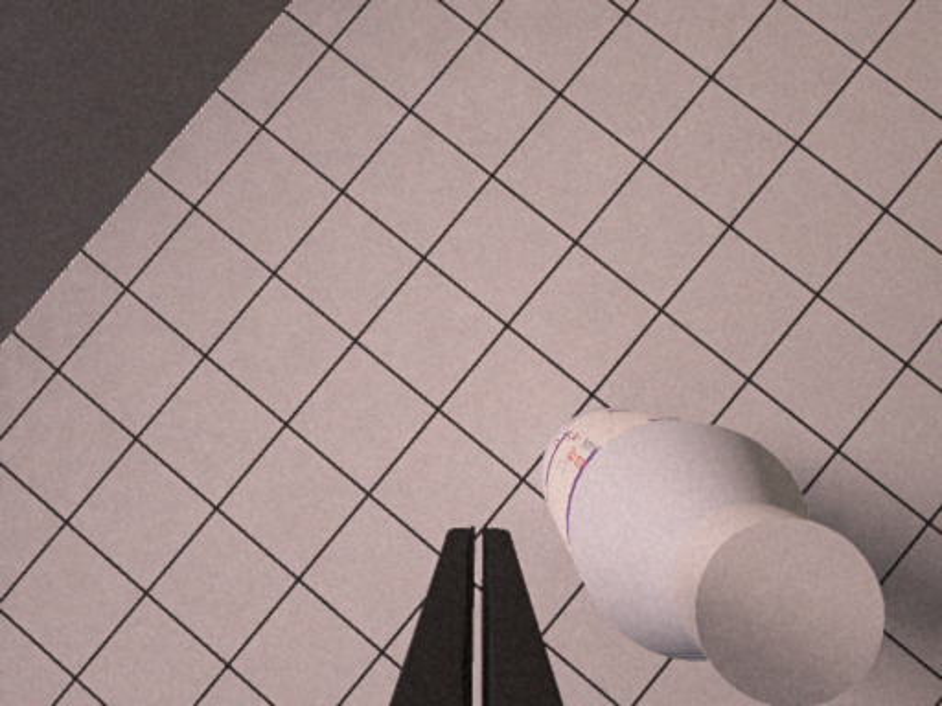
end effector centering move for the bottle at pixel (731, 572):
Right 41 millimetres, then down 14 millimetres.
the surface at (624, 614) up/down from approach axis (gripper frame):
Down 51 millimetres.
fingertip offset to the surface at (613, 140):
Right 55 millimetres, then up 19 millimetres, then forward 207 millimetres.
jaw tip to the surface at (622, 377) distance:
178 millimetres.
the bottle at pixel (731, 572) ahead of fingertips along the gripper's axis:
7 millimetres.
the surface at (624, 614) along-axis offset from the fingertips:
28 millimetres.
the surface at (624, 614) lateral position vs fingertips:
Right 32 millimetres.
